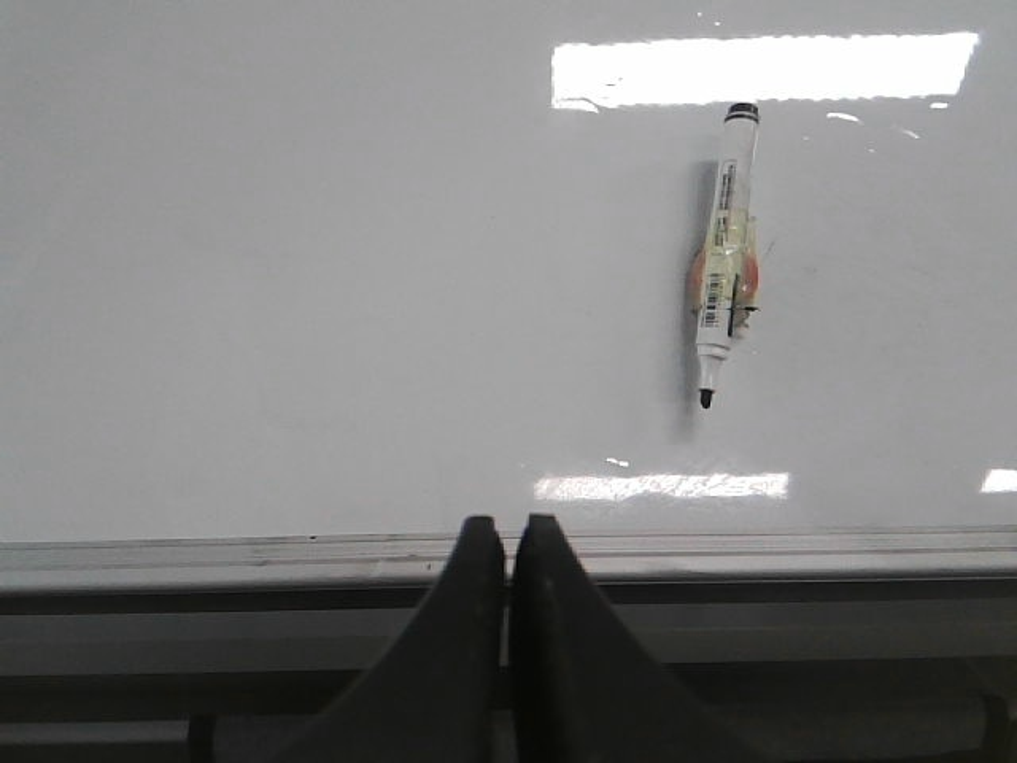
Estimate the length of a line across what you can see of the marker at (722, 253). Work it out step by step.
Real size: about 11.3 cm
Edges: (722, 366), (724, 117)
Apparent size = sqrt((724 - 722)^2 + (366 - 117)^2) = 249 px
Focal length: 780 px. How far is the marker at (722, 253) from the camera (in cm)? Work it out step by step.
Depth = focal length * real size / apparent size = 780 * 11.3 / 249 = 35.4 cm
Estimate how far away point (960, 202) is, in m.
0.374
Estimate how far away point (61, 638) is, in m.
0.319
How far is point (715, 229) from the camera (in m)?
0.341
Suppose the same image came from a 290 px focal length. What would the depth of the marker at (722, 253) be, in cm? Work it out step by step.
Depth = focal length * real size / apparent size = 290 * 11.3 / 249 = 13.2 cm
